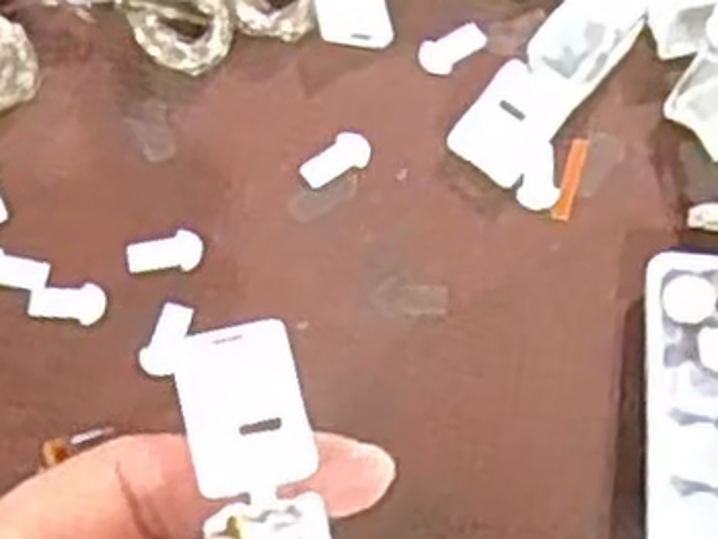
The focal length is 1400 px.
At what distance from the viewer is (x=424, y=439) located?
1.066ft

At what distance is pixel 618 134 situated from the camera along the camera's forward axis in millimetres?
351

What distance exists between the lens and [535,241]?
34.3 cm

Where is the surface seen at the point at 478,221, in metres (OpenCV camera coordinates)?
(0.029, -0.012, 0.344)

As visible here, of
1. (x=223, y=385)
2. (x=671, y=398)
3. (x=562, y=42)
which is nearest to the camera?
(x=223, y=385)

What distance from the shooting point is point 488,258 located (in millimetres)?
341

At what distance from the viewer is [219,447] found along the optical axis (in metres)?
0.234

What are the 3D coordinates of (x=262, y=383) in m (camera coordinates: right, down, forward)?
(-0.017, 0.020, 0.239)

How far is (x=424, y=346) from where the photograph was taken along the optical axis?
332mm

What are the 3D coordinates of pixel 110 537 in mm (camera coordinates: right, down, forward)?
(-43, 46, 239)

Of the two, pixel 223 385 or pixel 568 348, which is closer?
pixel 223 385

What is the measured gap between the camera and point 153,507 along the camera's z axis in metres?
0.241

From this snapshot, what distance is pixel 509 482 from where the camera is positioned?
1.060 feet

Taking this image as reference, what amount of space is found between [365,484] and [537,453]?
3.88 inches

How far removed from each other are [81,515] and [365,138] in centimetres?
14.2

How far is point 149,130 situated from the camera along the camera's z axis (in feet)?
1.142

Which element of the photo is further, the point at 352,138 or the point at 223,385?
the point at 352,138

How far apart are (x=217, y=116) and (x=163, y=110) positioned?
0.014 metres

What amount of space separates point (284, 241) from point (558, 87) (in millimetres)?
79

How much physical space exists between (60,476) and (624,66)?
188mm

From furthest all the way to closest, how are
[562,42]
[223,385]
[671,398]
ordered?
[562,42]
[671,398]
[223,385]

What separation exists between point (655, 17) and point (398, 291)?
9.8cm
